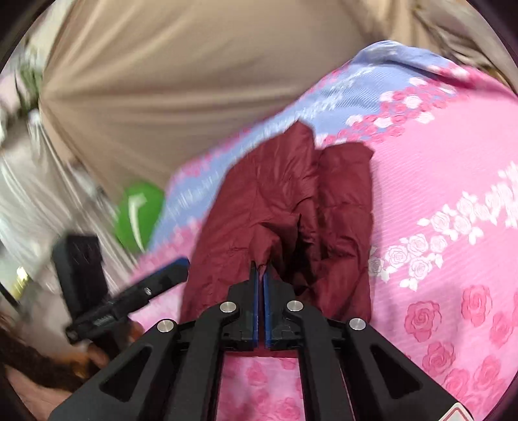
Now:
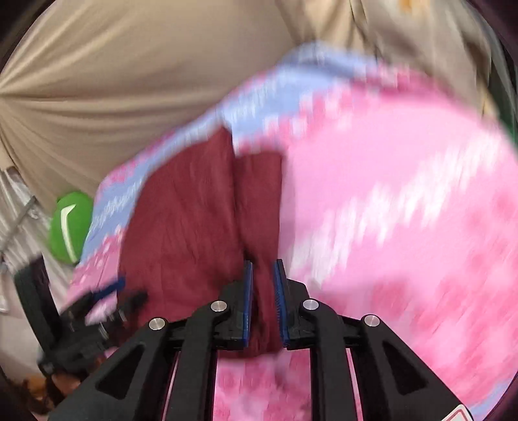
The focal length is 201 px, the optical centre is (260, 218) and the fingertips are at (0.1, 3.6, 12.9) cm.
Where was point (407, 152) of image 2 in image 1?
[491, 149]
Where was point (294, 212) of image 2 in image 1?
[382, 211]
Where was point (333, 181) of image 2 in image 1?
[424, 179]
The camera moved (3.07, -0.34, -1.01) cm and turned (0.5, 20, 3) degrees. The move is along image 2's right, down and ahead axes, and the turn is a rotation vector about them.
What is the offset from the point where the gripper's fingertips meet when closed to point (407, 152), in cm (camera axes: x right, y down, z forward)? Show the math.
Same point in image 1: (491, 149)
Lens distortion: too large to triangulate
Estimated depth ≈ 21.8 cm
Right of the camera ≈ 21.0 cm
Down from the camera ≈ -9.5 cm
Offset = (right, down, depth) − fingertips = (21.0, -9.5, 21.8) − (0.1, 3.6, 12.9) = (20.9, -13.1, 8.9) cm
Is that point where the fingertips would close? no
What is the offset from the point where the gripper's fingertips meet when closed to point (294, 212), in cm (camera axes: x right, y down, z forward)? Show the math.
Same point in image 1: (382, 211)
Lens distortion: too large to triangulate
Estimated depth ≈ 25.9 cm
Right of the camera = (x − centre x) × depth / focal length = (294 − 260) × 25.9 / 201 = 4.4 cm
Down from the camera = (y − centre y) × depth / focal length = (212 − 218) × 25.9 / 201 = -0.8 cm
Offset = (right, down, depth) − fingertips = (4.4, -0.8, 25.9) − (0.1, 3.6, 12.9) = (4.3, -4.4, 13.0) cm
Is that point where the fingertips would close? no
